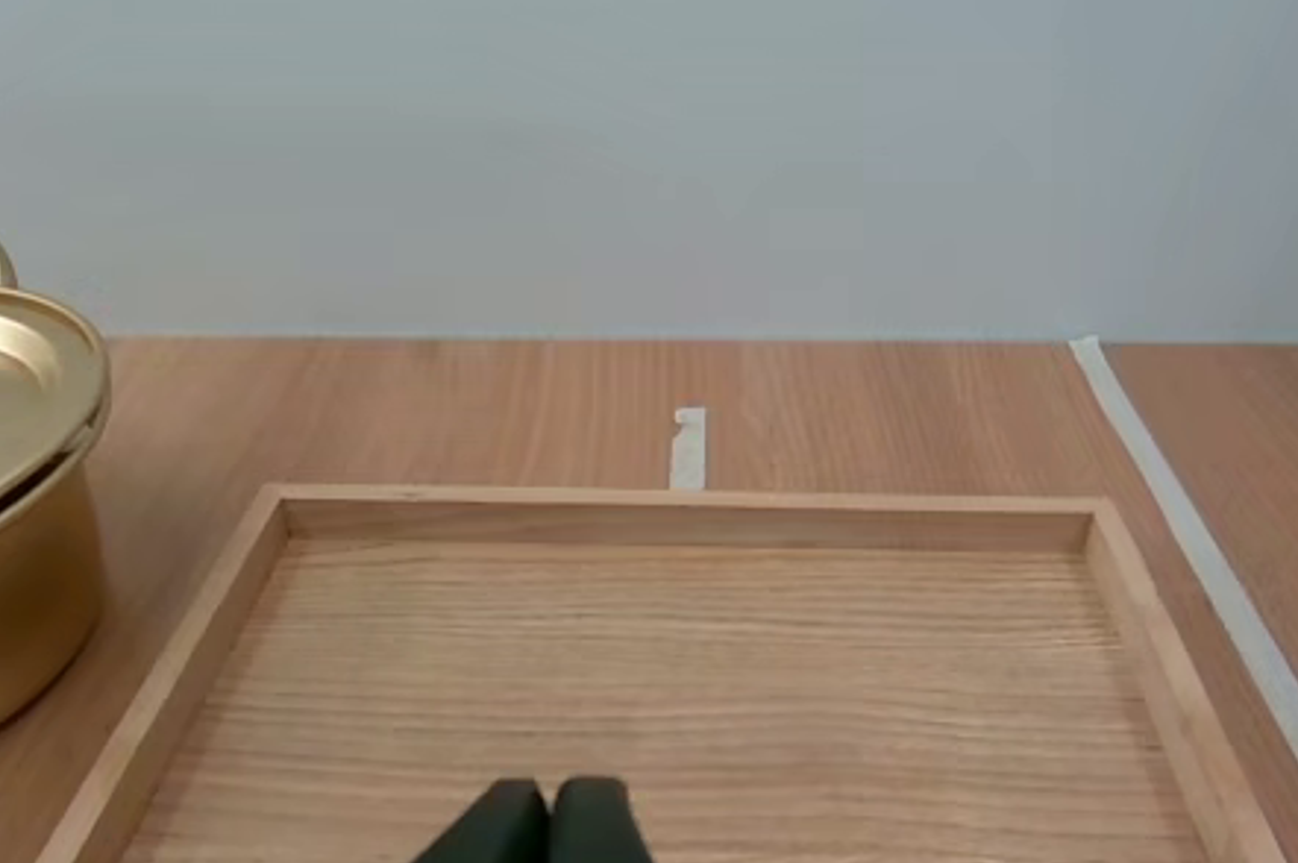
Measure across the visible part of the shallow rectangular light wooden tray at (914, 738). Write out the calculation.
Real span ~ 25.7 cm
Opposite edges: (112, 740), (1239, 773)
Span in the image = sqrt((1239 - 112)**2 + (773 - 740)**2) = 1127 px
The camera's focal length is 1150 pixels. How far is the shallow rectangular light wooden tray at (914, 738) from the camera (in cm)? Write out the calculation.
Depth = focal length * real span / span in the image = 1150 * 25.7 / 1127 = 26.2 cm
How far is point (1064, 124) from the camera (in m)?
0.424
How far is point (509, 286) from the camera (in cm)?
47.0
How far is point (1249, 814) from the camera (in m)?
0.244
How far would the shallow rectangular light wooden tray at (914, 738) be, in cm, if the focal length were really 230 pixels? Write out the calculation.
Depth = focal length * real span / span in the image = 230 * 25.7 / 1127 = 5.2 cm
